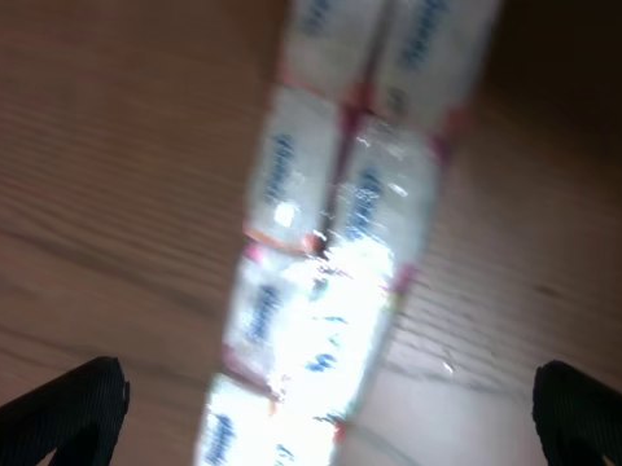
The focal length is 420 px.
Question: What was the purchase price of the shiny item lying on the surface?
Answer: The photo cannot show its price.

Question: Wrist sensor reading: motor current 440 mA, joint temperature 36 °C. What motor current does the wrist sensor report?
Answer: 440 mA.

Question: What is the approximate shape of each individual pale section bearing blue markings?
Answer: Roughly rectangular.

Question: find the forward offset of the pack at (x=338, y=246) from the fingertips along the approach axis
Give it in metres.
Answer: 0.059

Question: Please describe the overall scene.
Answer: A blurry, glossy strip of pale packets with blue markings and reddish edges lies on a brown, wood-like surface. Bright light reflects from the packets, and two dark gripper fingers are visible at the lower left and lower right edges.

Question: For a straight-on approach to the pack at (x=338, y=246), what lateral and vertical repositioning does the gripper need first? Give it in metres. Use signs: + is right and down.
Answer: +0.004, -0.004

